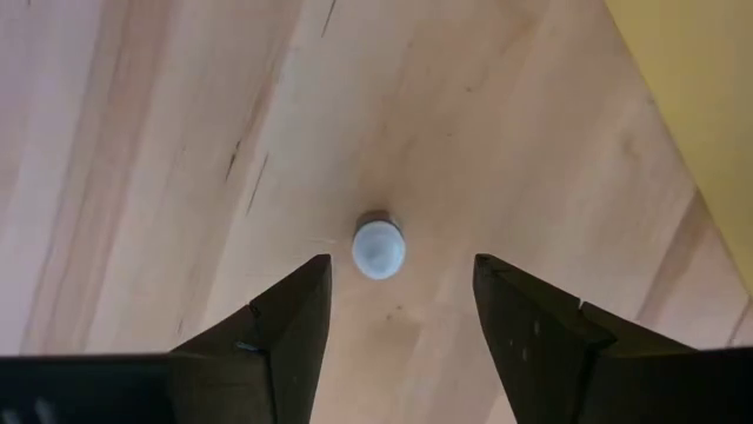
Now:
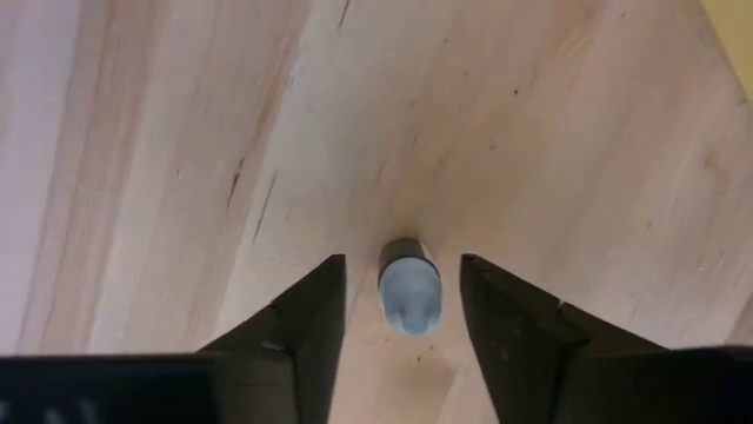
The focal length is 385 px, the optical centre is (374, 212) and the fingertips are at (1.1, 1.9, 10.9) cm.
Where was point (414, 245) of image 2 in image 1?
[383, 214]
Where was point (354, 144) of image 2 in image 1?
[335, 131]
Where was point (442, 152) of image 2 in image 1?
[408, 139]
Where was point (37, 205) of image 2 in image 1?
[56, 179]
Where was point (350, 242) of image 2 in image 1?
[329, 214]
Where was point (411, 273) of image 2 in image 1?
[378, 233]
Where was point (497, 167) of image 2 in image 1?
[453, 152]
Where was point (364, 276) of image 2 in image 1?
[341, 245]
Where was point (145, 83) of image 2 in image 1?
[156, 73]
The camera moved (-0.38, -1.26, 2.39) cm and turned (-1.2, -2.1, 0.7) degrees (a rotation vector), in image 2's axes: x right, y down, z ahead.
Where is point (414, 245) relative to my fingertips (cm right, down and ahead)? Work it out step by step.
Same point in image 1: (383, 214)
Lens distortion: small
Corrected for the turn = (383, 214) rotated by (1.2, 2.1, -0.7) degrees = (397, 206)
Disparity in y = 206 − 245 = -39 px
Pixels from centre = 206 − 212 = -6 px
Depth = (focal length × move down − pixels from centre × move ahead) ÷ disparity = (385 × (-1.26) − (-6) × 2.39) ÷ (-39) = (-485.1 − (-14.34)) ÷ (-39) = -470.76 ÷ (-39) = 12.1 cm
Right of the camera = (x − centre x) × depth ÷ focal length = (414 − 374) × 12.1 ÷ 385 = 1.3 cm
Down from the camera = (y − centre y) × depth ÷ focal length = (245 − 212) × 12.1 ÷ 385 = 1.0 cm
Offset = (right, down, depth) − fingertips = (1.3, 1.0, 12.1) − (1.1, 1.9, 10.9) = (0.2, -0.9, 1.2) cm
Would closing now pinch that exact spot? maybe
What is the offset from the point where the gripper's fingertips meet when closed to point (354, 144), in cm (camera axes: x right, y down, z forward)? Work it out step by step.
Same point in image 1: (335, 131)
Lens distortion: small
Corrected for the turn = (335, 131) rotated by (1.2, 2.1, -0.7) degrees = (348, 123)
Disparity in y = 123 − 144 = -21 px
Pixels from centre = 123 − 212 = -89 px
Depth = (focal length × move down − pixels from centre × move ahead) ÷ disparity = (385 × (-1.26) − (-89) × 2.39) ÷ (-21) = (-485.1 − (-212.71)) ÷ (-21) = -272.39 ÷ (-21) = 13.0 cm
Right of the camera = (x − centre x) × depth ÷ focal length = (354 − 374) × 13.0 ÷ 385 = -0.7 cm
Down from the camera = (y − centre y) × depth ÷ focal length = (144 − 212) × 13.0 ÷ 385 = -2.3 cm
Offset = (right, down, depth) − fingertips = (-0.7, -2.3, 13.0) − (1.1, 1.9, 10.9) = (-1.8, -4.2, 2.1) cm
Would closing now pinch that exact spot? no
